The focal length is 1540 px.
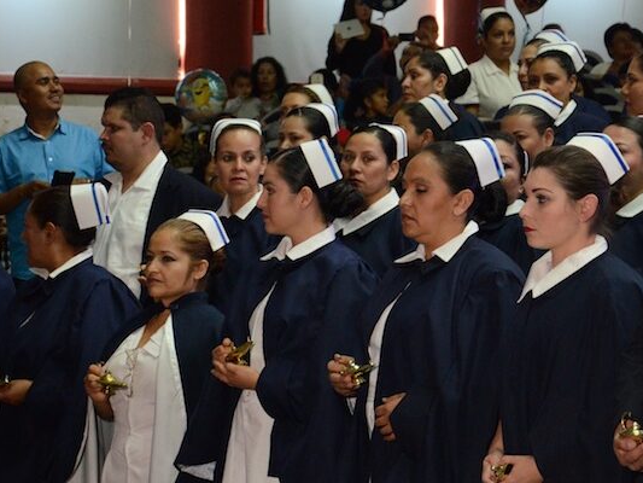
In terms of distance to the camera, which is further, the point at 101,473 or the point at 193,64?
the point at 193,64

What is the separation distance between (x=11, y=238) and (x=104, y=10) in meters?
6.72

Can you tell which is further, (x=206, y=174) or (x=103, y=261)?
(x=206, y=174)

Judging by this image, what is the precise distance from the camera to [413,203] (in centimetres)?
466

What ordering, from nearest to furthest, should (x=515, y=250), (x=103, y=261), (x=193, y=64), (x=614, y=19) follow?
1. (x=515, y=250)
2. (x=103, y=261)
3. (x=193, y=64)
4. (x=614, y=19)

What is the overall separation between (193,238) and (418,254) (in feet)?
3.59

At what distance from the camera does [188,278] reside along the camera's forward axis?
5507mm

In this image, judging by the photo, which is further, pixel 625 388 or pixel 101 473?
pixel 101 473

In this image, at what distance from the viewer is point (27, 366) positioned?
5.82 m

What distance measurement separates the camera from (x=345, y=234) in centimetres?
560

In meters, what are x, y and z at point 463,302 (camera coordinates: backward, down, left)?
(-4.51, 0.18, -0.42)

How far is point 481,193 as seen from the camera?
15.8 ft

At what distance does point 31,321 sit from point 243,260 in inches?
33.1

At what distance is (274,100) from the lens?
11.3 meters

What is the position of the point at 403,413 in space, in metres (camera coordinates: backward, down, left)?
(-4.46, 0.50, -0.24)

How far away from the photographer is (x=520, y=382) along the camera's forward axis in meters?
4.21

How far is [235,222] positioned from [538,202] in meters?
2.07

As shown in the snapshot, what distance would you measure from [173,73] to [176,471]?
8788mm

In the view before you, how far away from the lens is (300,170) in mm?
5246

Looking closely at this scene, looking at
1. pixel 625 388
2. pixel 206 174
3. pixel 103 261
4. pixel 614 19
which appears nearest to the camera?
pixel 625 388

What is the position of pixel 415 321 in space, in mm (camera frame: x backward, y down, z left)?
(-4539, 237, -278)

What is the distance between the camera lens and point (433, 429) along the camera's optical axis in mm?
4426

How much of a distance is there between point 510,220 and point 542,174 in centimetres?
114
